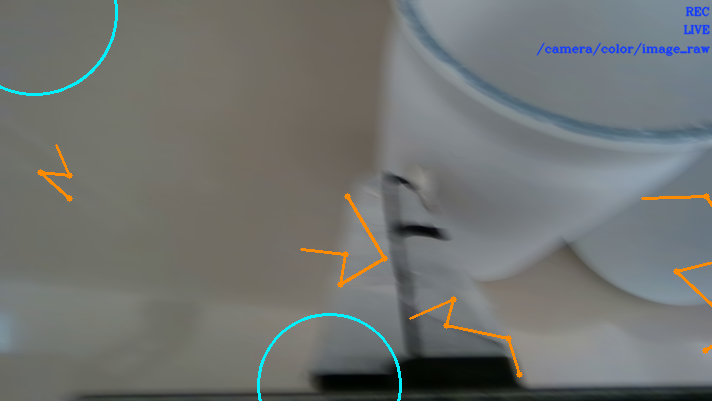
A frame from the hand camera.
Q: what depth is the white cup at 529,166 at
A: The depth is 94 millimetres.
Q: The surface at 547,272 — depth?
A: I'd estimate 195 millimetres.
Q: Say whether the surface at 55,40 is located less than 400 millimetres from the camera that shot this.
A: yep
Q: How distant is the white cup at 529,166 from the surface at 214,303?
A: About 164 millimetres, straight-line.
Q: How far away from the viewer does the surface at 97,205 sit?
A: 211 millimetres.
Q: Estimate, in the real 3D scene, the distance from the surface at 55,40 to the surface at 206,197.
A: ~199 millimetres
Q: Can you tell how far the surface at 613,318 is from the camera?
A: About 185 millimetres from the camera.
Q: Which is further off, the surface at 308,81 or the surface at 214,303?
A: That would be the surface at 308,81.
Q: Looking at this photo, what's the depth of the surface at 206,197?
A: 214 millimetres.
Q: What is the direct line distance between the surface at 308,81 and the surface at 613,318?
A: roughly 235 millimetres
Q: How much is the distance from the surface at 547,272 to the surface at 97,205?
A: Around 262 millimetres.
